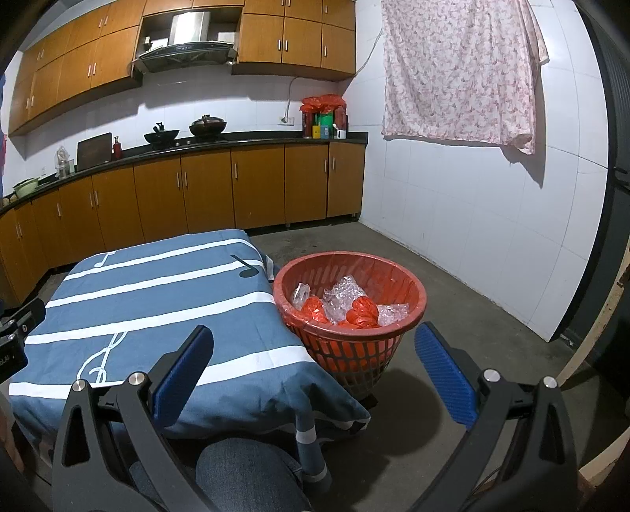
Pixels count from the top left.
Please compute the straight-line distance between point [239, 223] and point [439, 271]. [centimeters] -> Best guess: 151.1 cm.
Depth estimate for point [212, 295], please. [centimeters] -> Close to 39.5 cm.
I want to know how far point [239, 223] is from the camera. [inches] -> I'd say 72.5 in.
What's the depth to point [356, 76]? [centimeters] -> About 184.1 cm from the camera.
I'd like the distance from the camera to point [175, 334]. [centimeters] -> That's 30.2 cm.
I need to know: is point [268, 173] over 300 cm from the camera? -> no
